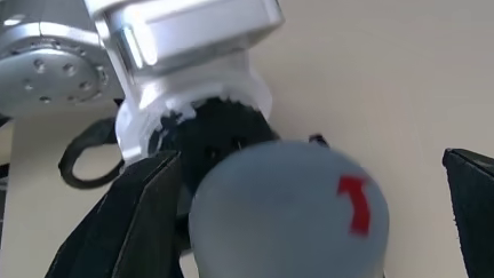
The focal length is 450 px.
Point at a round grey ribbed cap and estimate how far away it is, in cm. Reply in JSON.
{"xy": [289, 216], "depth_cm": 10.5}
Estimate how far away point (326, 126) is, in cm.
38.9
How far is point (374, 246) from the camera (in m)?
0.098
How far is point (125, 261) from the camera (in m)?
0.081
